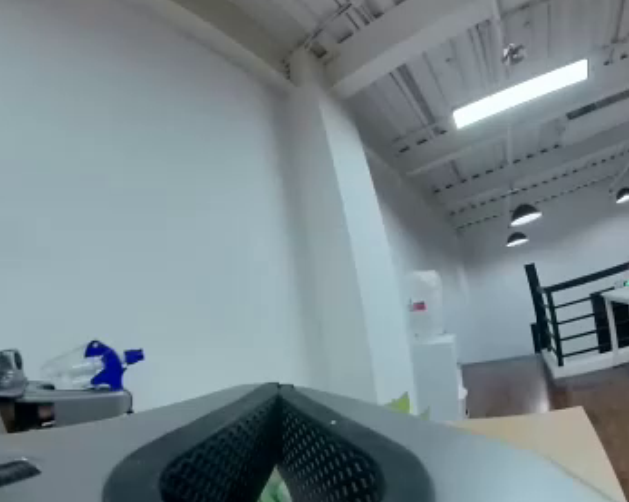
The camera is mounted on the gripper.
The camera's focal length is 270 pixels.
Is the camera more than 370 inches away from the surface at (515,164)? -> No.
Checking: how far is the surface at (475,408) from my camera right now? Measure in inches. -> 96.8 inches.
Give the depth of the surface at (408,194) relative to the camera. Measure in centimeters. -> 349.5 centimeters.
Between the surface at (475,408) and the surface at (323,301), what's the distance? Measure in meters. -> 2.355 meters.
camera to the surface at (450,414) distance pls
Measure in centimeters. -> 163.9 centimeters.
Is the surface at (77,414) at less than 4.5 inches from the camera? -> No.
